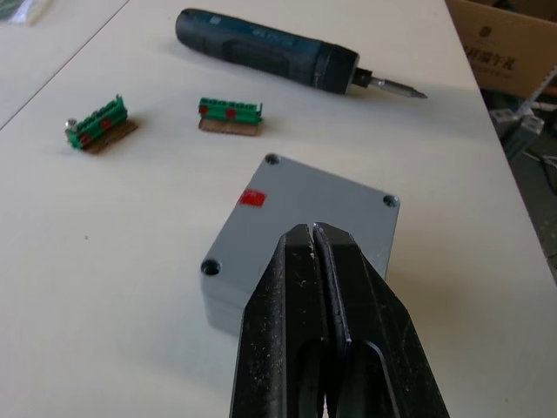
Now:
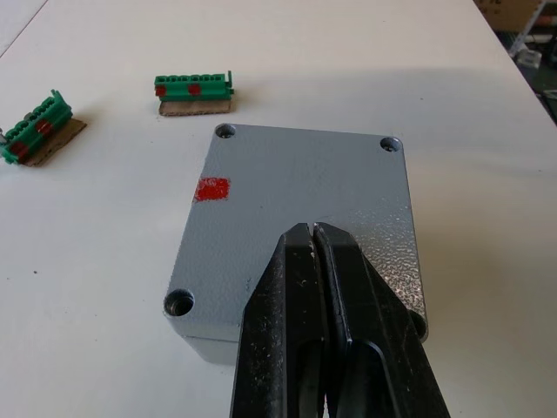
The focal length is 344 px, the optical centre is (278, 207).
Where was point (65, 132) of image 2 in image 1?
[120, 130]
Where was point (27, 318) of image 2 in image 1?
[79, 271]
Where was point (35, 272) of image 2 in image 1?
[88, 237]
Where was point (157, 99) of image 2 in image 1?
[198, 115]
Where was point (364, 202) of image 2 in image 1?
[348, 224]
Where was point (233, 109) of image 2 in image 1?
[259, 134]
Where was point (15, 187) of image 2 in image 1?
[77, 168]
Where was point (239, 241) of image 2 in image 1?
[257, 236]
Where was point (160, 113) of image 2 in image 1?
[199, 127]
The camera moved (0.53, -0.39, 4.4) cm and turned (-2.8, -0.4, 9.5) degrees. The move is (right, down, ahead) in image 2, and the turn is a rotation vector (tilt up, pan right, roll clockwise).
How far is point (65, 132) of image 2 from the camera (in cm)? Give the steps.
Same point in image 1: (120, 130)
Lens distortion: small
Without the rotation = (120, 130) rotated by (2.8, 0.4, -9.5) degrees = (109, 140)
Disparity in x = 109 - 65 = 44 px
Pixels from centre = 109 - 278 = -169 px
Depth = (focal length * move right - pixels from centre * move ahead) / disparity = (344 * 0.53 - (-169) * 4.4) / 44 = (182.32 - (-743.6)) / 44 = 925.92 / 44 = 21.0 cm
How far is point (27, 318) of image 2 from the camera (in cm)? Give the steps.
Same point in image 1: (79, 271)
Lens distortion: small
Without the rotation = (79, 271) rotated by (2.8, 0.4, -9.5) degrees = (96, 285)
Disparity in x = 96 - 27 = 69 px
Pixels from centre = 96 - 278 = -182 px
Depth = (focal length * move right - pixels from centre * move ahead) / disparity = (344 * 0.53 - (-182) * 4.4) / 69 = (182.32 - (-800.8)) / 69 = 983.12 / 69 = 14.2 cm
